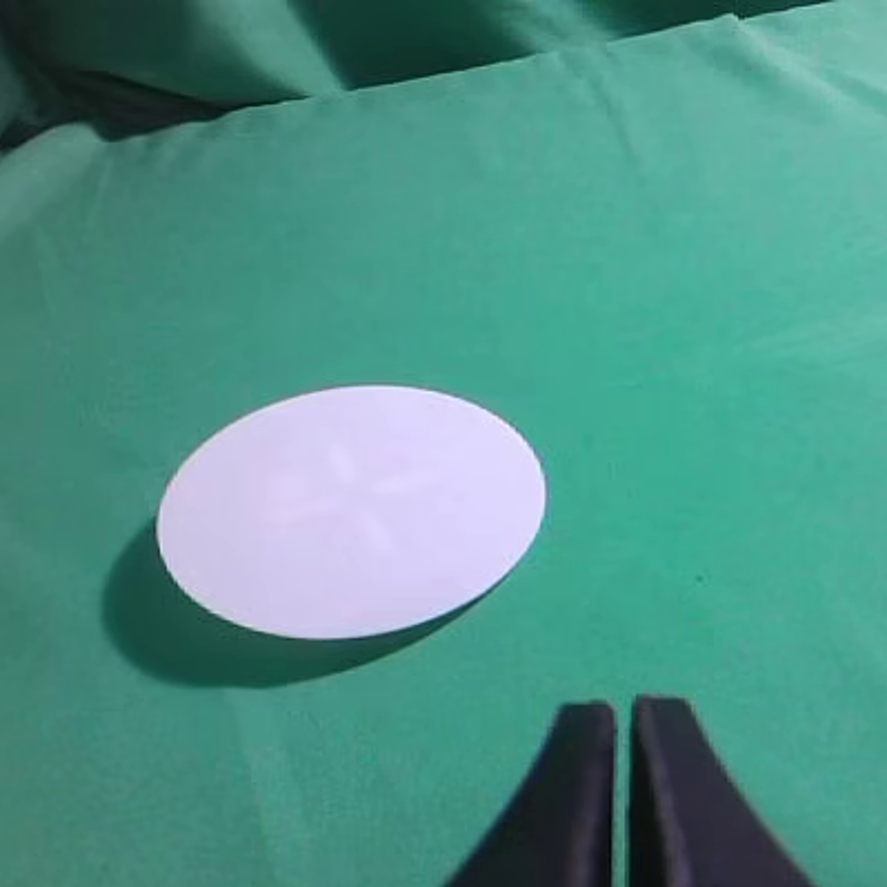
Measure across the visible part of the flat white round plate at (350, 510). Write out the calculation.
Actual span ≈ 11.9 cm
Edges: (158, 513), (543, 513)
Span in pixels = 543 - 158 = 385 px
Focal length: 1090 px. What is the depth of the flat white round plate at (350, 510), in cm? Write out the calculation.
Depth = focal length × actual span / span in pixels = 1090 × 11.9 / 385 = 33.7 cm
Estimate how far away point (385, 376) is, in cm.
41.2
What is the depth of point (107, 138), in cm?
63.5
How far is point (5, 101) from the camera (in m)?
0.618
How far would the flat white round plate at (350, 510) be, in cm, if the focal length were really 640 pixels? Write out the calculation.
Depth = focal length × actual span / span in pixels = 640 × 11.9 / 385 = 19.8 cm
